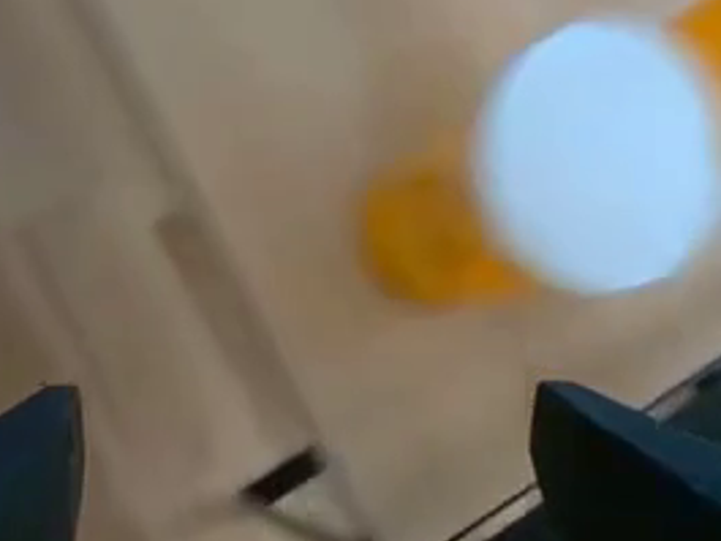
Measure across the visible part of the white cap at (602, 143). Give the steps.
True size ≈ 4.7 cm
Endpoints: (602, 20), (602, 292)
Size in the image = 292 − 20 = 272 px
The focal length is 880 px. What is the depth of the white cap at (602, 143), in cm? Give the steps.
Distance = focal length × true size ÷ size in the image = 880 × 4.7 ÷ 272 = 15.2 cm
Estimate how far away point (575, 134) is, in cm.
14.6
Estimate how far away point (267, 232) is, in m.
0.20
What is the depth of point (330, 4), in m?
0.21
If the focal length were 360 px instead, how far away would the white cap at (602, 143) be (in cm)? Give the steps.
Distance = focal length × true size ÷ size in the image = 360 × 4.7 ÷ 272 = 6.2 cm
